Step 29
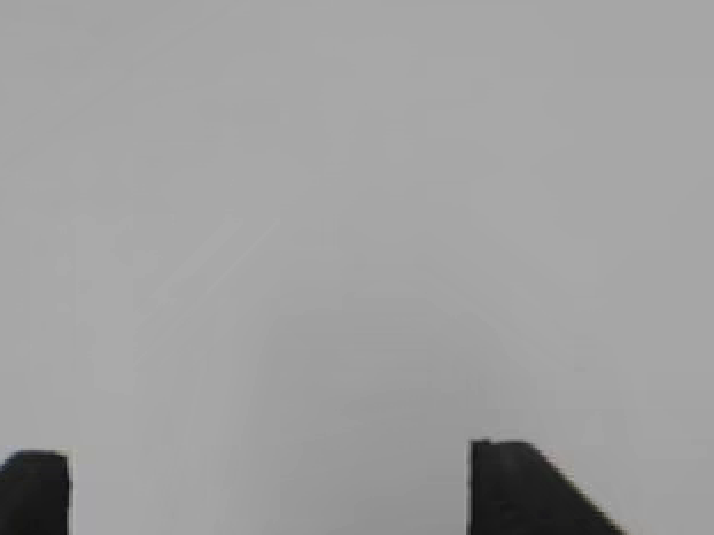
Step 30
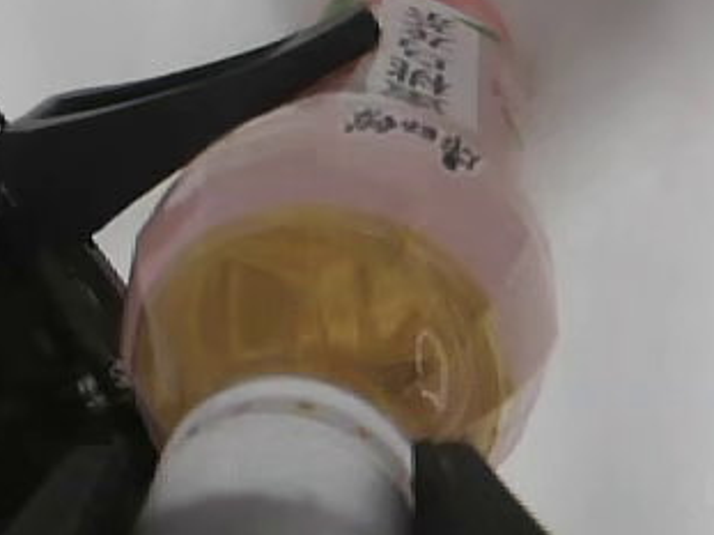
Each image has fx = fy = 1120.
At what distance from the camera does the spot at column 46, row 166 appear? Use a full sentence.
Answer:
The camera's distance to the spot at column 46, row 166 comes out to 20.3 centimeters.
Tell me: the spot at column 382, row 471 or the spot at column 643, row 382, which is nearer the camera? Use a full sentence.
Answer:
Looking at the spot at column 382, row 471 and the spot at column 643, row 382, the camera sits closer to the spot at column 382, row 471.
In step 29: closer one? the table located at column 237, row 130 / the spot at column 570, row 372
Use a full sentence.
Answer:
Between the spot at column 570, row 372 and the table located at column 237, row 130, the nearer to the camera turns out to be the spot at column 570, row 372.
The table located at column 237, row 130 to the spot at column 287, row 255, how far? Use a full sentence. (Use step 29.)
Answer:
The estimated distance from the spot at column 287, row 255 to the table located at column 237, row 130 is 7.2 centimeters.
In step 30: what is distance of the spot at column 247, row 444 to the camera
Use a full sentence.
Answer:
Along the camera's viewing axis, the spot at column 247, row 444 is 11.2 centimeters out.
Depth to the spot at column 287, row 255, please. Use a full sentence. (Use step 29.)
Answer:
Relative to the camera, the spot at column 287, row 255 sits at a depth of 44.4 centimeters.
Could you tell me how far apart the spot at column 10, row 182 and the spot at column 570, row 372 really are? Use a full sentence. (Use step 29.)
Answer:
Measured point to point, the spot at column 10, row 182 and the spot at column 570, row 372 are 23.5 centimeters apart.
